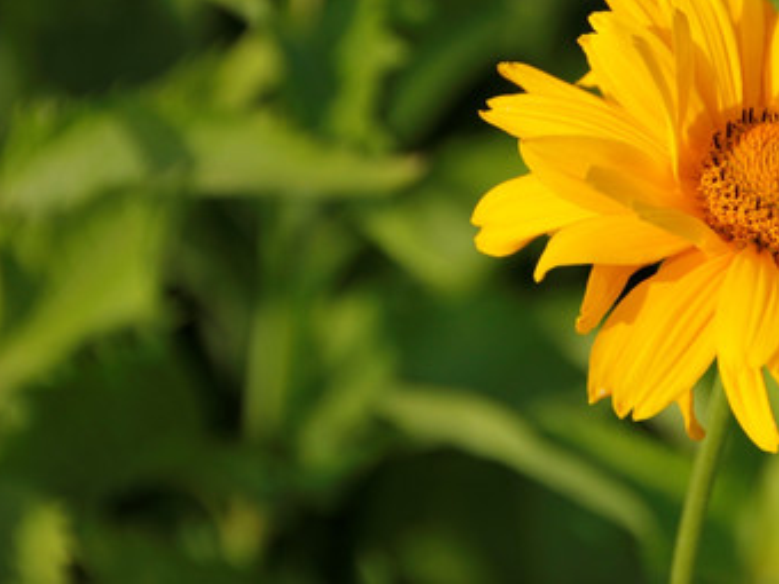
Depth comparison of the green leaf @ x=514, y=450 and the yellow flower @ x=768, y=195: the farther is the green leaf.
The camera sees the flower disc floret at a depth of 0.265 m.
